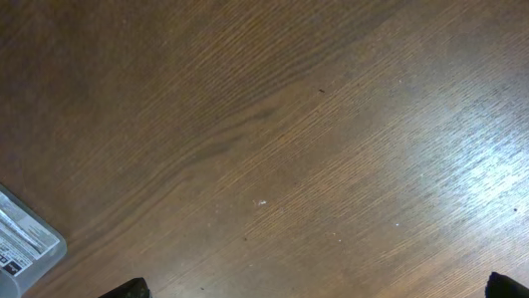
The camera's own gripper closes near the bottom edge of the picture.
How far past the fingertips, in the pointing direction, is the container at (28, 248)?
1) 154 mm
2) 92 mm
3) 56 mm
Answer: 1) 154 mm
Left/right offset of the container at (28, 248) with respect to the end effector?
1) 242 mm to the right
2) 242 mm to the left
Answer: 2) 242 mm to the left
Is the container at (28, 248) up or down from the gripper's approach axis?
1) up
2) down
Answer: 2) down
